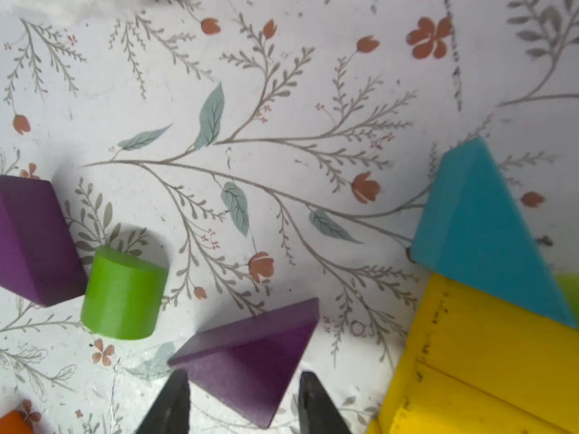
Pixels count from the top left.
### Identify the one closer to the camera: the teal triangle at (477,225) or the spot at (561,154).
the teal triangle at (477,225)

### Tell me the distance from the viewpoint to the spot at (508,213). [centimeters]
about 11 cm

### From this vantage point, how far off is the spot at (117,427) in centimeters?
about 15 cm

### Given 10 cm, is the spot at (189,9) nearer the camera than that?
no

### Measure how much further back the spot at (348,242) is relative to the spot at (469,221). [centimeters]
about 3 cm

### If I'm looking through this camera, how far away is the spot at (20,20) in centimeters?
about 15 cm

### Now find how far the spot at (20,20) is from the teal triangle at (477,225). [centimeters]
about 23 cm

